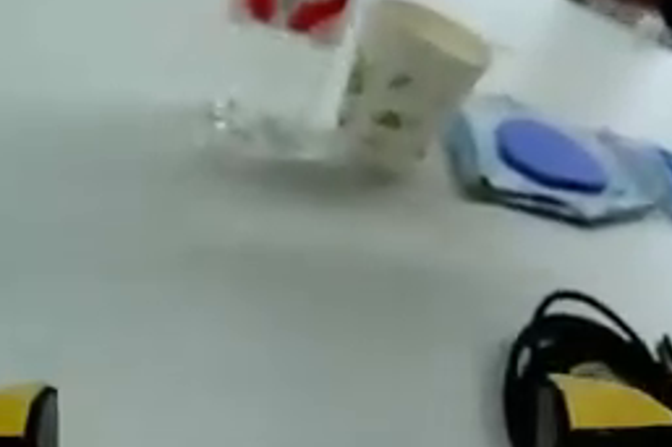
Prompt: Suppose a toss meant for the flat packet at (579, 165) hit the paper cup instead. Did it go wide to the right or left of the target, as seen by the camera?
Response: left

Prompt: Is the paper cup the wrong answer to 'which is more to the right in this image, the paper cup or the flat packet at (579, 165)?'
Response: yes

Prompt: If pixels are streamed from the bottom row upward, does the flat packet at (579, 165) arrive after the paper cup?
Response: no

